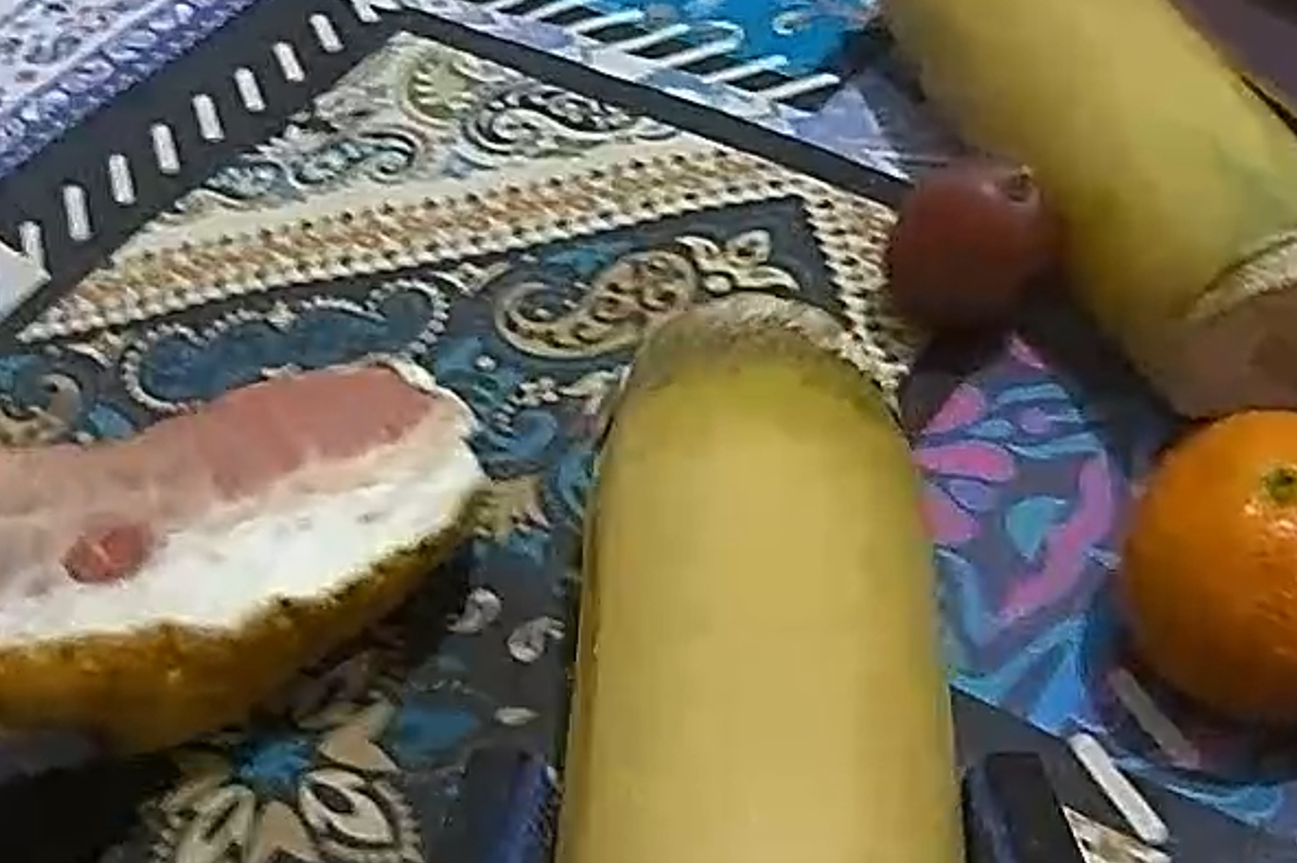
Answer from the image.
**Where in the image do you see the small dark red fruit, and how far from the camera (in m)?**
x=965, y=244, 0.167 m

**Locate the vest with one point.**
I can't see the vest here.

